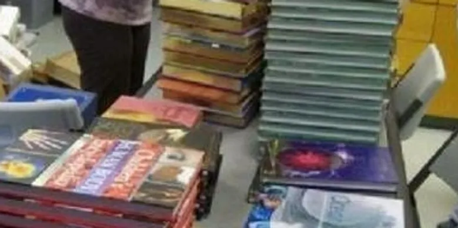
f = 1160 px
How far into the scene is the stack of books at (324,187), counting from the camera? Looks like 2.31 meters.
Let me know the depth of the purple space book at (329,166). 2.39 meters or so.
Find the distance between the orange book at (154,111) and the camera. Looks like 2.51 meters.
I'm trying to figure out if pixel (356,71) or pixel (153,188) is closer to the camera. Which? The closer one is pixel (153,188).
The purple space book at (329,166) and the book with brown cover at (214,20): distance? Roughly 0.49 meters.
Camera-to-pixel (288,84) range? I'd estimate 2.57 meters.
Less than 1.2 meters between the lens and the book with brown cover at (214,20)? no
